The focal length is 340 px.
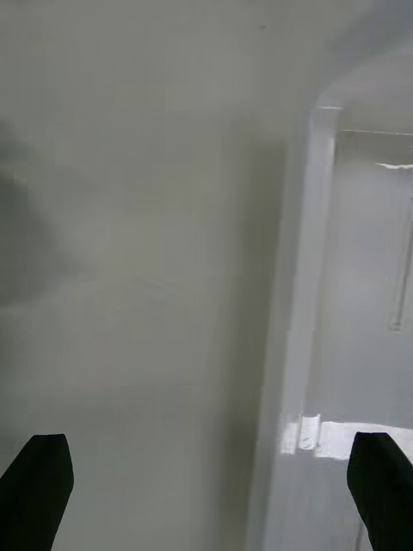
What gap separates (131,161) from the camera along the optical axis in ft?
0.581

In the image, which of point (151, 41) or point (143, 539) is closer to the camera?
point (151, 41)

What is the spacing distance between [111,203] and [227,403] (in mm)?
133

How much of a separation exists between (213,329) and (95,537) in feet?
0.522

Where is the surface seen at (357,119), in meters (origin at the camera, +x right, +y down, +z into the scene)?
(0.082, -0.083, 0.176)

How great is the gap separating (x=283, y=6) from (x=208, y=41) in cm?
4.1

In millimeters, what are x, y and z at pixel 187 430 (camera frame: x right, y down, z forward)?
(-9, 93, 204)

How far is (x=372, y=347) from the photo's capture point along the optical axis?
0.641 feet

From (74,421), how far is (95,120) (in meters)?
0.171

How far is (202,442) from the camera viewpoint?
0.675 ft

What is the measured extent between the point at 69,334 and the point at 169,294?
0.062 m

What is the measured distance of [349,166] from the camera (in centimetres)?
17.9

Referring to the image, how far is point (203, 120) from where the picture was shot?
0.174 meters

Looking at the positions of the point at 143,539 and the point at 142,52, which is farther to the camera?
the point at 143,539

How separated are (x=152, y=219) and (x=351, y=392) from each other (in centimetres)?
15.4

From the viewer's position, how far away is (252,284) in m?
0.190

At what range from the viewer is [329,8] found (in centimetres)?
16.7

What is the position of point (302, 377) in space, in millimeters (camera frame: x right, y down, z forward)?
(59, 59, 198)

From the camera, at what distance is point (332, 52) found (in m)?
0.170

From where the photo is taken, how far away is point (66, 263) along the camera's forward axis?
0.185m
